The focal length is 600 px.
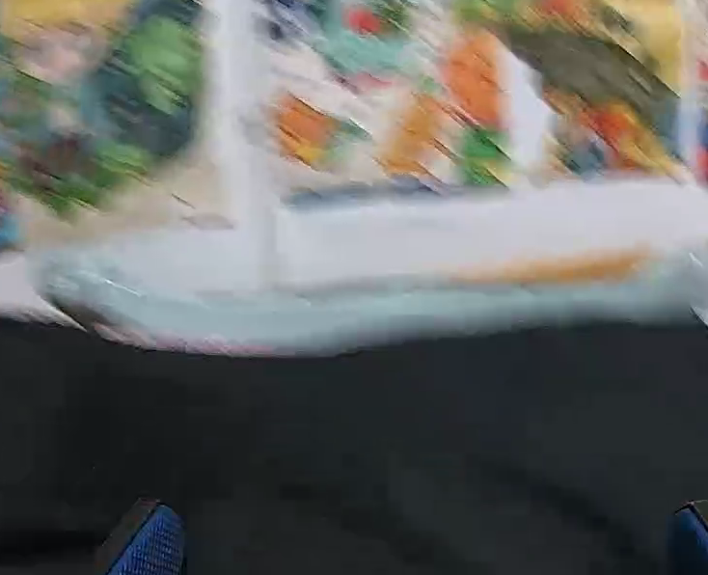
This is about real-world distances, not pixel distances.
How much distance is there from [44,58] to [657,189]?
2.489 ft

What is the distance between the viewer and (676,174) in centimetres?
69.5

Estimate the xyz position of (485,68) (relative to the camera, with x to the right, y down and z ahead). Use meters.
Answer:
(0.142, -0.250, 0.632)

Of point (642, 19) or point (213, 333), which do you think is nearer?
point (213, 333)

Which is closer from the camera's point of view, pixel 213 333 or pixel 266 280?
pixel 213 333

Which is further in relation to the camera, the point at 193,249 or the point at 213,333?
the point at 193,249

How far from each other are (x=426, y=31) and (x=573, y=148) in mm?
224

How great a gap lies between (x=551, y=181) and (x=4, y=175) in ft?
2.103

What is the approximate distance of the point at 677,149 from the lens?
68.6 cm

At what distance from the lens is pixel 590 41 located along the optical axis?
63.5cm

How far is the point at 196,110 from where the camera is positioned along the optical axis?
0.607 metres

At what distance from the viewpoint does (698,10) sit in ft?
2.077

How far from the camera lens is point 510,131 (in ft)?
2.155

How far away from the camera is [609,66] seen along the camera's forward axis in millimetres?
645

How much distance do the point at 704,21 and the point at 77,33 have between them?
2.520 ft

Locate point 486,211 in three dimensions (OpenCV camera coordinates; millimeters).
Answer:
(152, -89, 679)

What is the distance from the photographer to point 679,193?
2.307 ft
